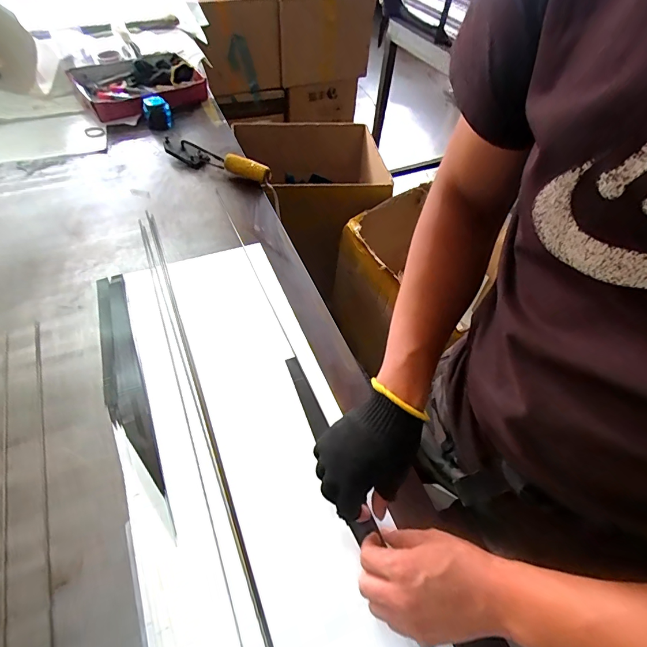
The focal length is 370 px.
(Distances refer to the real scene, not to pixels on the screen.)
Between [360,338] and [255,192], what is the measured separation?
0.66 metres

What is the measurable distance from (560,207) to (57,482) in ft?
1.88

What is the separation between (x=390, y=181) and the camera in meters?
1.30

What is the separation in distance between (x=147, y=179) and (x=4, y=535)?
0.69 metres

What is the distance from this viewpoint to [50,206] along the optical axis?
75.8cm

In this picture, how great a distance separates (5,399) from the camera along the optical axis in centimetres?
50.3

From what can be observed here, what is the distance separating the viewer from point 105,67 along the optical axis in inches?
42.39

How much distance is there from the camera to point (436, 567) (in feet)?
1.13

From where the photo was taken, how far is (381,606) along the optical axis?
1.177 ft

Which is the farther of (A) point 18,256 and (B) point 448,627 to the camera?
(A) point 18,256

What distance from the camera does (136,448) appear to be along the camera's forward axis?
1.578 feet

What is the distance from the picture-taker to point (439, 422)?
1.779ft

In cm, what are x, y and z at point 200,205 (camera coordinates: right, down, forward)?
(-26.1, -25.0, 79.3)

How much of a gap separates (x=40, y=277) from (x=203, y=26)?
153.2 centimetres

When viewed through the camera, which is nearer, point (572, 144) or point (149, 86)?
point (572, 144)

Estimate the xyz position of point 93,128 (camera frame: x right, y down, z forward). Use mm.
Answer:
(-589, -499, 961)

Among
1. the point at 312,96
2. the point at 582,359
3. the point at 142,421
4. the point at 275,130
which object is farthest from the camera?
the point at 312,96

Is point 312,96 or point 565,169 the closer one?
point 565,169

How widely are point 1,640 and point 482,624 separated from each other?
17.66 inches

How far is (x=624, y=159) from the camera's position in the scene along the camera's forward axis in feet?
0.59

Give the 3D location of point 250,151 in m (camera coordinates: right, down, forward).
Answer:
(-0.268, -0.630, 1.376)

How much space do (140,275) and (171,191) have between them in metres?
0.24

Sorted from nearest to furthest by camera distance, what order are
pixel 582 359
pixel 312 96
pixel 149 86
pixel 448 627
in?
1. pixel 582 359
2. pixel 448 627
3. pixel 149 86
4. pixel 312 96
